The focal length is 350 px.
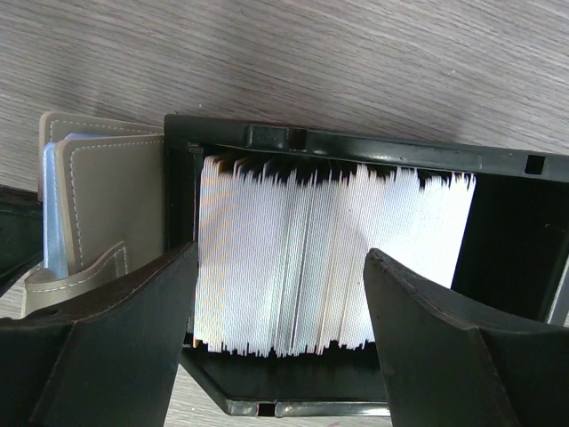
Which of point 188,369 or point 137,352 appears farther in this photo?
point 188,369

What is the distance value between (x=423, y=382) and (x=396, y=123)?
14.7cm

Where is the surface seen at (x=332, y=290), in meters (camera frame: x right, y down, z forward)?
(0.021, 0.035, 0.156)

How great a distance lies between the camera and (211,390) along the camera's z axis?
0.148 m

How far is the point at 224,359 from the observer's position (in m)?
0.160

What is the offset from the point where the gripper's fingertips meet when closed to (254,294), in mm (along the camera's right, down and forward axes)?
(-11, 18, 5)

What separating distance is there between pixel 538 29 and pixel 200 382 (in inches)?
9.91

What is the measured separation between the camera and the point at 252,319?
0.515ft

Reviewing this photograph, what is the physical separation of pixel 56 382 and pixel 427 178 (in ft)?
0.444

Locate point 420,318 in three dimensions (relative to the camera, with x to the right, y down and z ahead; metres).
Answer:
(0.034, 0.027, 0.088)

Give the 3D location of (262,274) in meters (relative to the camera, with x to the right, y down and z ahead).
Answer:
(-0.010, 0.027, 0.152)

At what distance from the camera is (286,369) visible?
159 millimetres

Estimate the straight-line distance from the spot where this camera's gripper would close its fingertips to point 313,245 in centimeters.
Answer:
1.5

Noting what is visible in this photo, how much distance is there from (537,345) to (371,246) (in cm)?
10.3

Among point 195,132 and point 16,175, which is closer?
point 195,132

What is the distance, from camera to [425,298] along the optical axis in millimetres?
90

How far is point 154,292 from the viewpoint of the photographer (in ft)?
0.332

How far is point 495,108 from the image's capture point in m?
0.198

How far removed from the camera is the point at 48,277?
11.4 cm

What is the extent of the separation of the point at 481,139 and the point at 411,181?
9.3 centimetres

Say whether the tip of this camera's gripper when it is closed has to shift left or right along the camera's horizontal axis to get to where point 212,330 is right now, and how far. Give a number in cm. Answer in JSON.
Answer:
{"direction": "left", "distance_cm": 3.1}

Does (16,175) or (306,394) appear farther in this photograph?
(16,175)

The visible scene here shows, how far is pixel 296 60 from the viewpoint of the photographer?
184mm

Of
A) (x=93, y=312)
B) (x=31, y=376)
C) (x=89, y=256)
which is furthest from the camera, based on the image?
(x=89, y=256)

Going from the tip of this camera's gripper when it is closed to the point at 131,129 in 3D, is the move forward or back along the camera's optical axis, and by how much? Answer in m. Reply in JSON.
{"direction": "forward", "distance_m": 0.020}

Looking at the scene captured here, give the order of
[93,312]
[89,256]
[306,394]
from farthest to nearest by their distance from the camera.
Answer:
[306,394] → [89,256] → [93,312]
